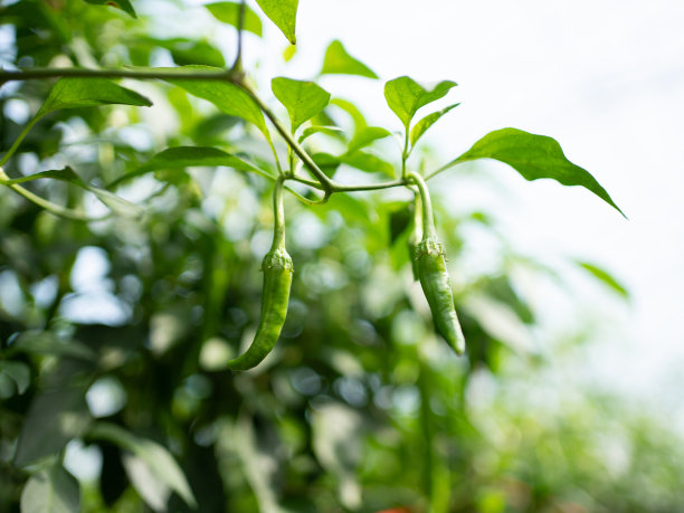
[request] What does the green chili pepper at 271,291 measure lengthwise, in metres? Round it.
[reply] about 0.08 m
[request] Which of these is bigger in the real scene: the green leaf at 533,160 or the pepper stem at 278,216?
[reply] the green leaf
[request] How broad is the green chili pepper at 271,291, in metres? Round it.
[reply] about 0.01 m
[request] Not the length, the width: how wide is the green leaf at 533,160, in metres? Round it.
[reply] about 0.02 m
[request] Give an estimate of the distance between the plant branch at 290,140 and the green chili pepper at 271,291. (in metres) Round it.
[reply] about 0.06 m
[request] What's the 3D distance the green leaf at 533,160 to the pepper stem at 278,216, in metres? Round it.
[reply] about 0.12 m
